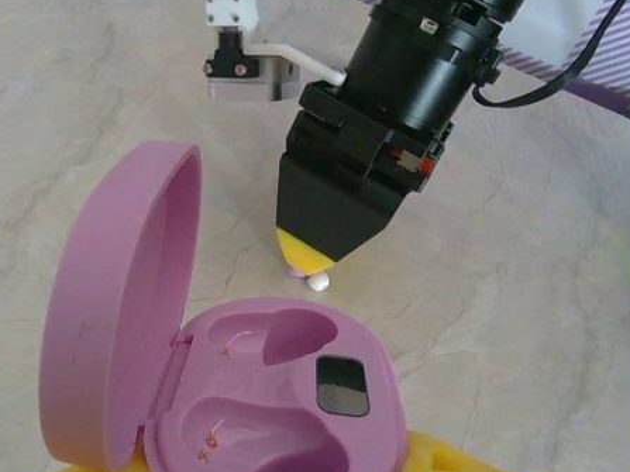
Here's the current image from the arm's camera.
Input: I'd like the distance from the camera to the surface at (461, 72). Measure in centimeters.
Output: It's 25.0 cm away.
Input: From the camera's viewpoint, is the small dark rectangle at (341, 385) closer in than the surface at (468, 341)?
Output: Yep
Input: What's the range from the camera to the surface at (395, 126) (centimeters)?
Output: Roughly 25.5 cm.
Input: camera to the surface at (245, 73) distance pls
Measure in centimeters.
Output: The depth is 28.0 cm.
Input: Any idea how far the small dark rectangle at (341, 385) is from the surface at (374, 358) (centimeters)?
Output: About 1.0 cm.
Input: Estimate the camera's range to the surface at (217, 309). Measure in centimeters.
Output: It's 10.4 cm away.
